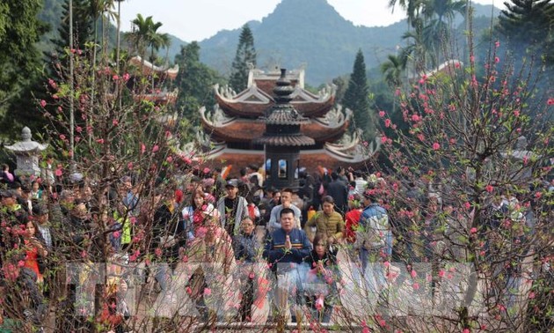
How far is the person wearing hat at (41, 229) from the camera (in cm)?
514.6
